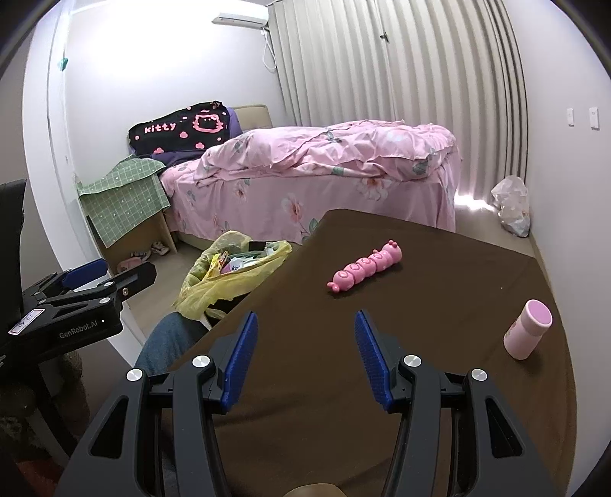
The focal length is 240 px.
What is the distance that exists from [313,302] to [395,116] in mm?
2324

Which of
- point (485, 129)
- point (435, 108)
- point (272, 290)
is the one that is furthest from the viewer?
point (435, 108)

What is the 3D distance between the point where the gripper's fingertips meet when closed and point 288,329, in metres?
0.170

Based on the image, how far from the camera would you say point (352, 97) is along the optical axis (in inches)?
81.24

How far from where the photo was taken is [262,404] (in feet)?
0.664

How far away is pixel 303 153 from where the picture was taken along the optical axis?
0.759 meters

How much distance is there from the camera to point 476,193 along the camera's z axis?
1776mm

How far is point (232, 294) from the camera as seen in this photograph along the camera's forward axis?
363mm

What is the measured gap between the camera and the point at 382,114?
1992 mm

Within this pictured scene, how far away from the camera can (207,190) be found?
1.142 meters

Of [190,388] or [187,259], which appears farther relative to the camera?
[187,259]

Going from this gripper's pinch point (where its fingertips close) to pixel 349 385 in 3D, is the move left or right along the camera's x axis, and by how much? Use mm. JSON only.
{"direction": "right", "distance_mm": 43}

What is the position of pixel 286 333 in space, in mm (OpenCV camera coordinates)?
(-25, 95, 282)

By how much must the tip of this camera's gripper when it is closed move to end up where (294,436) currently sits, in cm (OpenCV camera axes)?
(-1.2, 13.1, 4.3)

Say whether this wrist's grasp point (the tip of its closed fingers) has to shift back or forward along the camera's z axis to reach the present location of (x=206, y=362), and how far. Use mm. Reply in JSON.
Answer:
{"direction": "back", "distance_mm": 57}

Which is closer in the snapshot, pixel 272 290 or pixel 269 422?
pixel 269 422

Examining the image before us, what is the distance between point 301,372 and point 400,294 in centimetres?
18.5

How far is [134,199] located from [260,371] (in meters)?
1.637

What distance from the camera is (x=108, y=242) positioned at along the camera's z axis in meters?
1.189

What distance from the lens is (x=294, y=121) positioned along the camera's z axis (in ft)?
8.611

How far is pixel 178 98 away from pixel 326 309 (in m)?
2.351

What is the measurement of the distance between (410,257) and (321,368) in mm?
266

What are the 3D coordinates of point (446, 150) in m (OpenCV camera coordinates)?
(0.547, -0.413, 0.737)

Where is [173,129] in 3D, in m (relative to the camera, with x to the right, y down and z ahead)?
(-1.144, -1.088, 1.568)

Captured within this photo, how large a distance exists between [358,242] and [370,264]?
10.6 cm

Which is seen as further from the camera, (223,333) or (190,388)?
(223,333)

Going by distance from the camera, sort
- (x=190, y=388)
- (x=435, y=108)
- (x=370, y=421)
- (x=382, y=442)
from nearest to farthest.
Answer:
(x=190, y=388) → (x=382, y=442) → (x=370, y=421) → (x=435, y=108)
